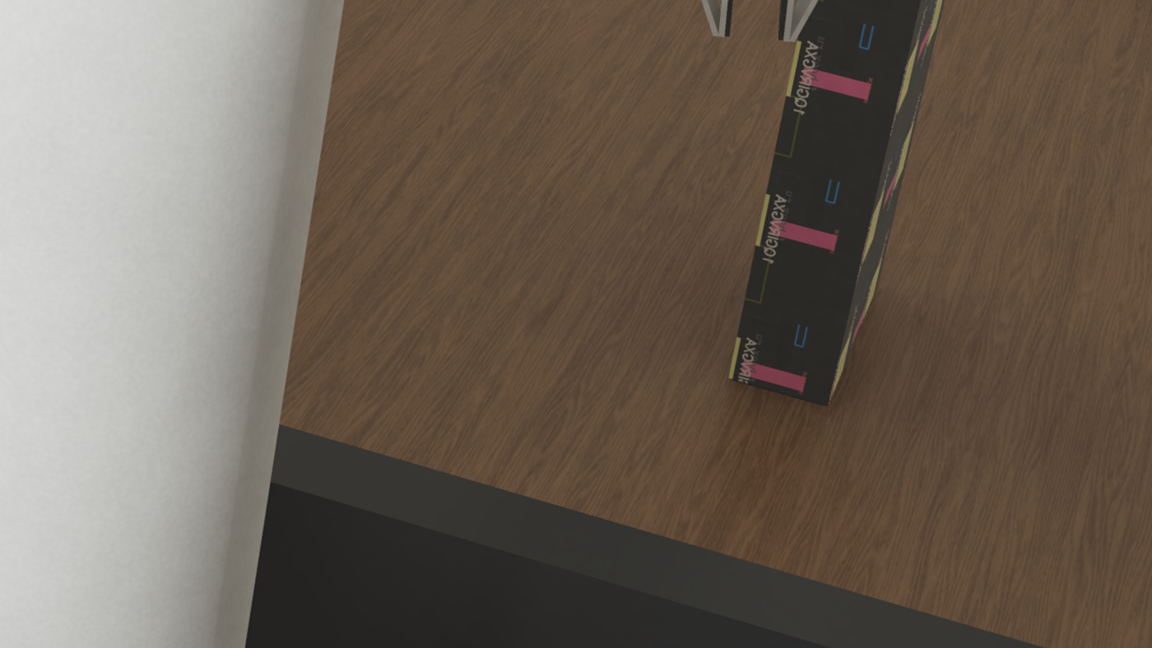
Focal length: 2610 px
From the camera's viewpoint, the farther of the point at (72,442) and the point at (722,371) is the point at (722,371).
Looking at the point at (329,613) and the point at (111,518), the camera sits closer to the point at (111,518).
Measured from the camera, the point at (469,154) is 2.864m away.
